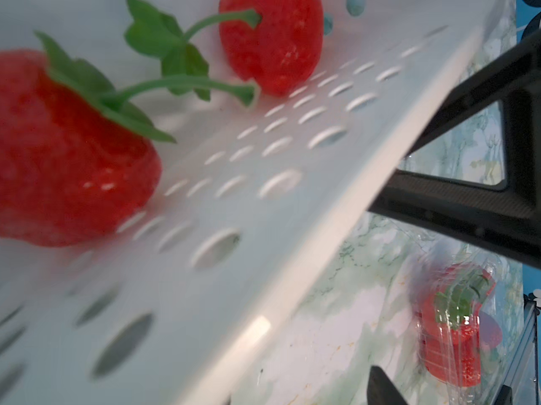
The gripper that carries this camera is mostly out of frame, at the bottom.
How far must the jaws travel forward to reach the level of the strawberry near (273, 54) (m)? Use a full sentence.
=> Projected onto the approach axis, the distance from the fingertips to the strawberry near (273, 54) comes to 0.053 meters.
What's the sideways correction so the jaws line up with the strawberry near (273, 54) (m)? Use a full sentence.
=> Relative to the jaws, the side-to-side position of the strawberry near (273, 54) is 0.007 meters to the left.
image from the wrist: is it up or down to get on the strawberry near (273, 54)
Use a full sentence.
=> To point right at the strawberry near (273, 54), the image-frame shift for the gripper is up.
